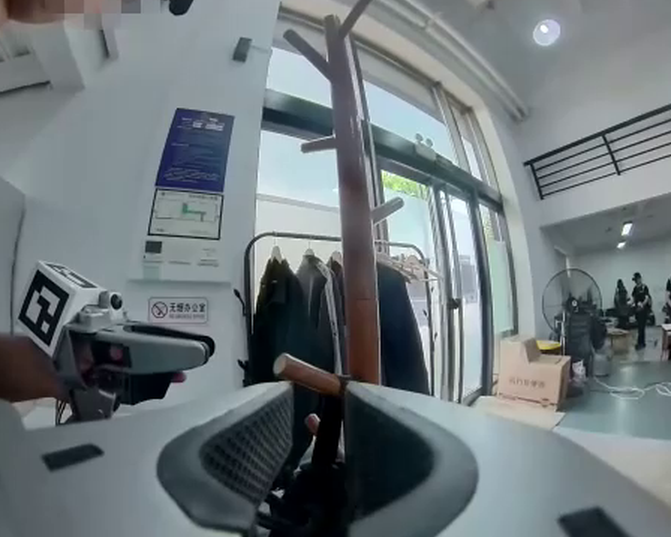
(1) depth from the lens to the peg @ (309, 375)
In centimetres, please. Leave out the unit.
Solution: 15.8
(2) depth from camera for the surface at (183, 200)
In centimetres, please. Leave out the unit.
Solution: 80.8
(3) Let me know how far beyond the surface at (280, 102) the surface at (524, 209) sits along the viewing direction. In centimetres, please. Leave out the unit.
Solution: 150.9
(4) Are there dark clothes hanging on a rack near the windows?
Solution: Yes, there are.
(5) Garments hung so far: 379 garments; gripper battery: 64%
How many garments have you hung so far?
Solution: I have hung 379 garments so far.
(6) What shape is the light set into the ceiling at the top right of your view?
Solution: The ceiling light is round.
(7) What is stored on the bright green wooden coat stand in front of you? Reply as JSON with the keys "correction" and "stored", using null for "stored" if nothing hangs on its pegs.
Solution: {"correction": "The wooden coat stand is brown, not bright green.", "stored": null}
